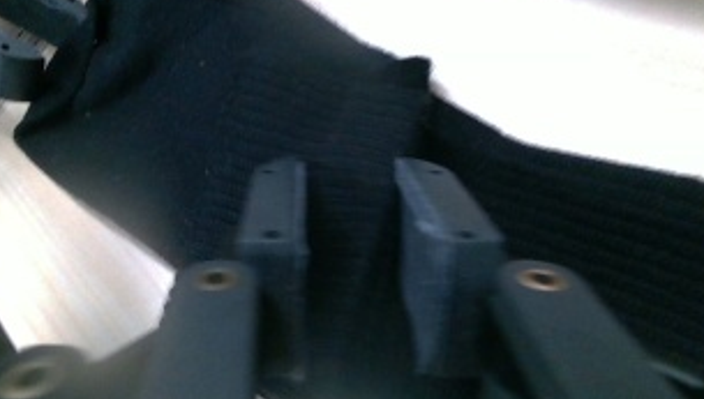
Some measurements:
- point <33, 264> depth (from camera) (millimetres): 167
- range to the ribbed sock @ <220, 86> (millimetres): 152
- sensor-to-point <125, 224> distance (millimetres): 156
- the ribbed sock @ <220, 86>–point <384, 273> distance (millimetres): 89
- Distance (point <33, 264>, point <412, 183>) (millimetres): 146
